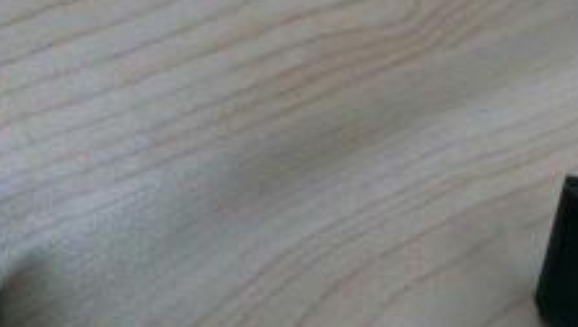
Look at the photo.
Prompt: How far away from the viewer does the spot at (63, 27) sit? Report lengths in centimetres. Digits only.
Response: 13.5

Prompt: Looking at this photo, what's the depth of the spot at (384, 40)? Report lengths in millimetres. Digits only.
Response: 147

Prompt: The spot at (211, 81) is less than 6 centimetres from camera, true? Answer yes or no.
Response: no

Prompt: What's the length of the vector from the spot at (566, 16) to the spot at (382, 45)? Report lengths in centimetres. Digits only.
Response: 5.1

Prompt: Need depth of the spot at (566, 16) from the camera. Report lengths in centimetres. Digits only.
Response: 15.8

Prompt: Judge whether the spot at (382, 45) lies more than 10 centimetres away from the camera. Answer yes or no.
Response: yes

